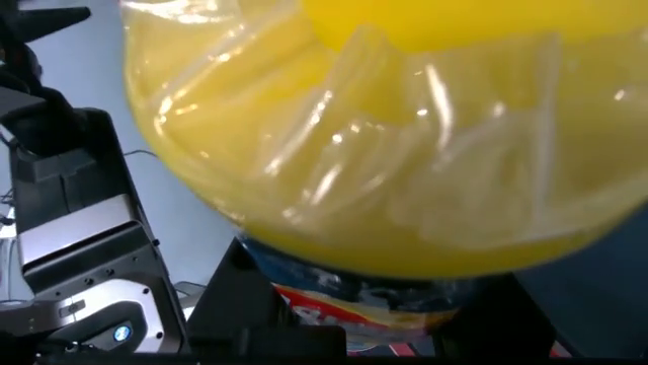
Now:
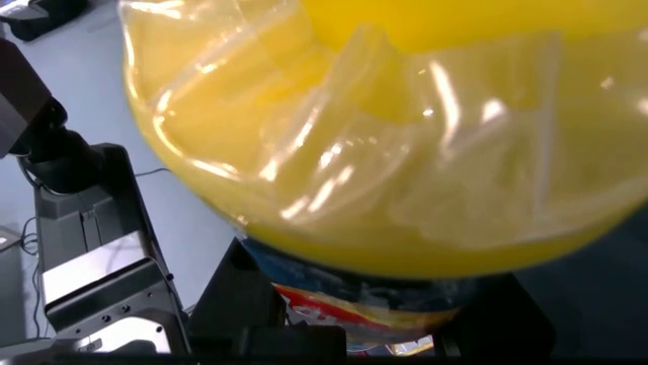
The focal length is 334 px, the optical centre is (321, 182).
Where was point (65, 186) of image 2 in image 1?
[43, 146]
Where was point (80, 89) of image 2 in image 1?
[50, 66]
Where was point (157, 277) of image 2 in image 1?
[143, 241]
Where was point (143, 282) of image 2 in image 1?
[128, 246]
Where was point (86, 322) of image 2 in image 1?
[67, 285]
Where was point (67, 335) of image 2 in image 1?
[46, 296]
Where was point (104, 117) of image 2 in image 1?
[77, 96]
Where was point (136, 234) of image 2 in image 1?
[120, 198]
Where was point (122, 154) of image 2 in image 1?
[105, 119]
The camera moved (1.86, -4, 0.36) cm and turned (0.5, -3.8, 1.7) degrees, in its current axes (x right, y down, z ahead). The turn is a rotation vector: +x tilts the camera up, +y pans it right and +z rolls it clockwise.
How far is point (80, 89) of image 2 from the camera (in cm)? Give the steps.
In image 1: (50, 66)
Lens distortion: small
Without the rotation = (50, 66) rotated by (-0.5, 3.8, -1.7) degrees = (83, 82)
Shift in y = 82 - 89 = -7 px, too small to triangulate
Depth ≈ 192.7 cm
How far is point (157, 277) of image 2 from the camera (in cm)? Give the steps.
In image 1: (143, 241)
Lens distortion: small
Without the rotation = (143, 241) rotated by (-0.5, 3.8, -1.7) degrees = (172, 247)
Shift in y = 247 - 277 = -30 px
Pixels from centre = 247 - 182 = 65 px
Depth = (focal length · move down - pixels from centre · move ahead) / shift = (334 · (-4) - 65 · 0.36) / (-30) = (-1336 - 23.4) / (-30) = -1359.4 / (-30) = 45.3 cm
